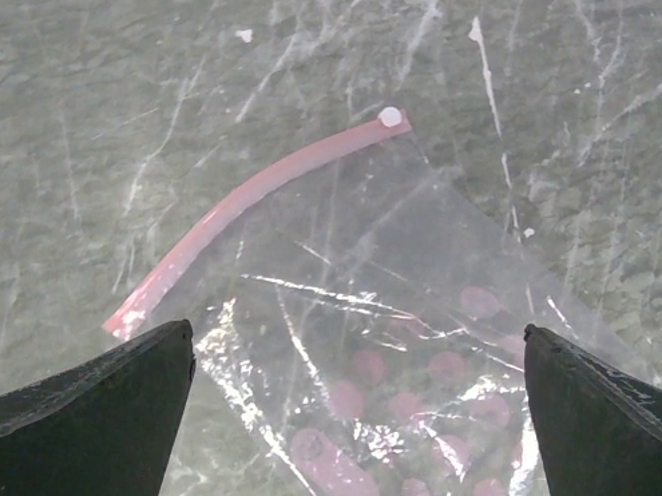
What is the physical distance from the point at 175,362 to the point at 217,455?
27.5cm

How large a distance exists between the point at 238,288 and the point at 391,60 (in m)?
0.207

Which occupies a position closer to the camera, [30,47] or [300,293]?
[300,293]

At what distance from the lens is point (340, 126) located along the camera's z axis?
43.4 centimetres

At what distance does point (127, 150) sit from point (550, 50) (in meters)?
0.331

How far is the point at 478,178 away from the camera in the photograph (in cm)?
42.6

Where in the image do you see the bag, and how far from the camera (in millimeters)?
(404, 385), 398 millimeters

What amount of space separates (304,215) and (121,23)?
20.1cm

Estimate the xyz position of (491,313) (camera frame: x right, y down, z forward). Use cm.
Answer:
(11.6, 4.7, 40.7)

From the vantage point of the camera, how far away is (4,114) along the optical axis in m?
0.435

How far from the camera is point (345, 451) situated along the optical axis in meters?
0.389

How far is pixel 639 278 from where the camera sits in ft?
1.352

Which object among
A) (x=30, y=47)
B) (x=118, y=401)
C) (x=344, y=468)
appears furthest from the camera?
(x=30, y=47)

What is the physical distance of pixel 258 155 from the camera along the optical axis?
1.409 ft

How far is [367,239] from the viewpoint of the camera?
417mm

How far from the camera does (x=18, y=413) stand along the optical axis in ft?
0.294

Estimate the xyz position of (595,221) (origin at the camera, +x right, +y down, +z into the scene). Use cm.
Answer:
(20.0, -2.0, 42.0)

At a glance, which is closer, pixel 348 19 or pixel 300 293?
pixel 300 293
